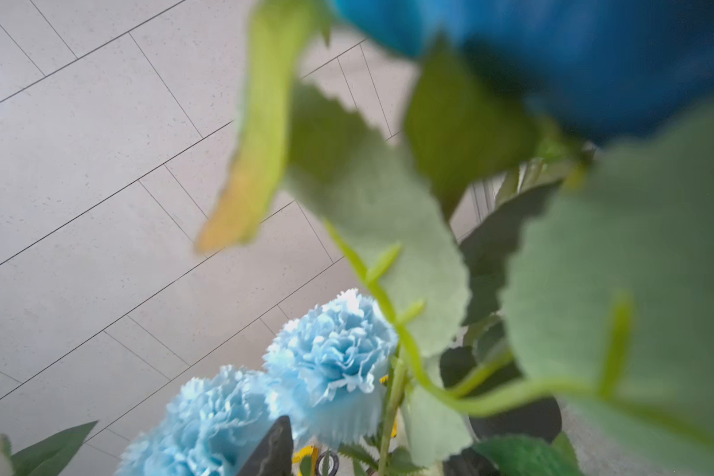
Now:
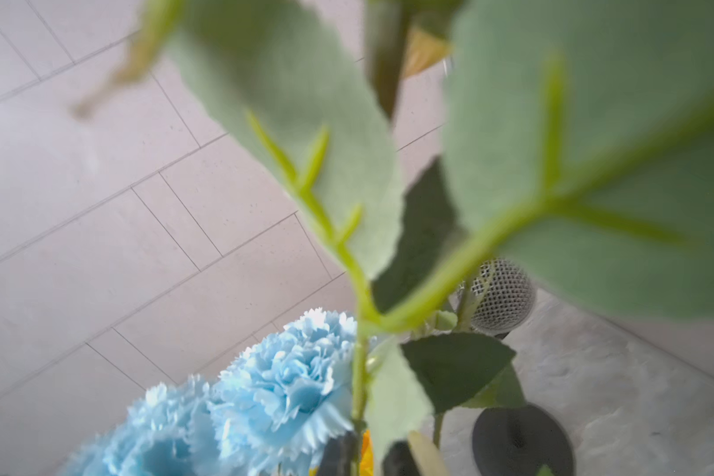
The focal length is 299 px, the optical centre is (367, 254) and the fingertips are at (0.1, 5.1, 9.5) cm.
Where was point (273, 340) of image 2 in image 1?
[313, 320]
